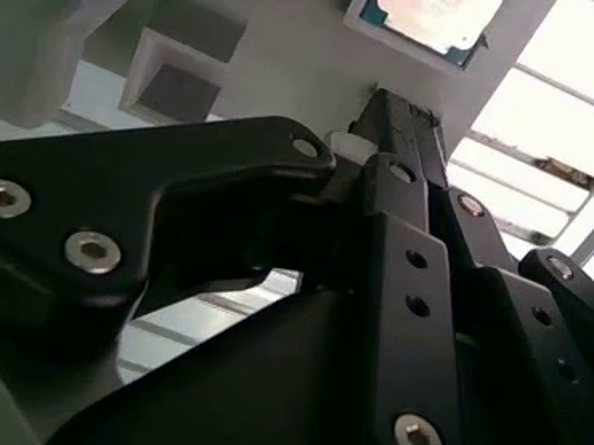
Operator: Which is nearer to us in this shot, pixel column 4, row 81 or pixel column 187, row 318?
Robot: Pixel column 4, row 81.
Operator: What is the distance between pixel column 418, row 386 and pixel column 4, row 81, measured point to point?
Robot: 107 mm.
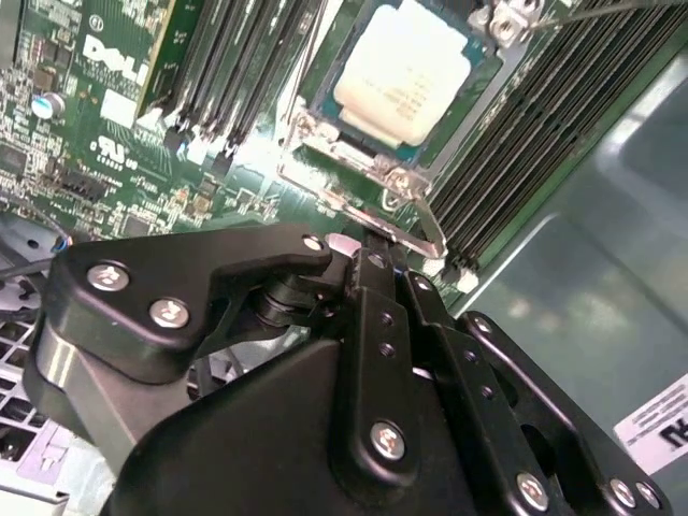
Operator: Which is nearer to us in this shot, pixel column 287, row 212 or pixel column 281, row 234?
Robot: Pixel column 281, row 234.
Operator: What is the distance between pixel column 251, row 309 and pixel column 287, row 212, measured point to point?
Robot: 101 mm.
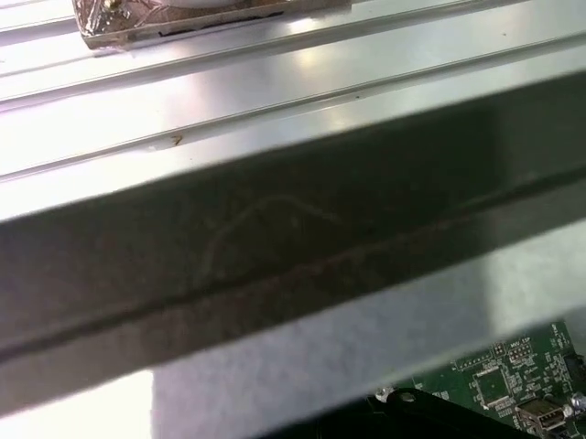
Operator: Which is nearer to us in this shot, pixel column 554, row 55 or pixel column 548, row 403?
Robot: Pixel column 548, row 403.
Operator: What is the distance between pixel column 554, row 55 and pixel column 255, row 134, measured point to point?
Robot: 207 mm.
